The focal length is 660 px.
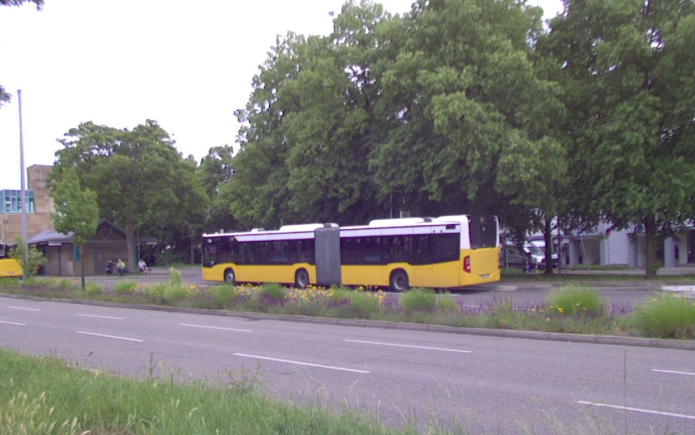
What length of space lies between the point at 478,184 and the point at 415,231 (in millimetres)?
3460

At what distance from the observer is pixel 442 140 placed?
99.4 feet

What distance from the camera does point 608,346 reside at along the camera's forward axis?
1286cm

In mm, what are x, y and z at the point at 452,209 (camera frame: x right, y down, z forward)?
(5098, -342, 32678)

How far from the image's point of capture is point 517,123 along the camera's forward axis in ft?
93.3

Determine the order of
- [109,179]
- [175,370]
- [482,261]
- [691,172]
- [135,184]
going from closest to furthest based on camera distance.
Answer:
[175,370] < [482,261] < [691,172] < [109,179] < [135,184]

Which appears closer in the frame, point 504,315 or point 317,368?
point 317,368

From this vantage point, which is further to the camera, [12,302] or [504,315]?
[12,302]

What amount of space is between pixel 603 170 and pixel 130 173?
1437 inches

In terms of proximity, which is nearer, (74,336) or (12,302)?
(74,336)

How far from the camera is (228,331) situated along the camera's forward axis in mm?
15971

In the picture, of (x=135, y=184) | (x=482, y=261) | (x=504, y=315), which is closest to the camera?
(x=504, y=315)

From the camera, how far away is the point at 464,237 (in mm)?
25824

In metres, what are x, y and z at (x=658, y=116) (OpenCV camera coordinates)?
(12.53, -3.94, 27.90)

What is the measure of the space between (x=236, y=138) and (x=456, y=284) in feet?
63.9

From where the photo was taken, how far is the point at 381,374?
9.20 m

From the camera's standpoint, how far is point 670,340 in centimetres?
1256

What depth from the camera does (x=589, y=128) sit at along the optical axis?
3004cm

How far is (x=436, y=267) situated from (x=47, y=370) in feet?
68.1

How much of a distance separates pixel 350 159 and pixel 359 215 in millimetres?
3358

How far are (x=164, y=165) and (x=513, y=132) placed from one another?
31.3 metres

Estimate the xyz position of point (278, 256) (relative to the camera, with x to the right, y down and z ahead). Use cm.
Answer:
(-365, 200, 3463)

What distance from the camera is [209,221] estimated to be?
75.9 m
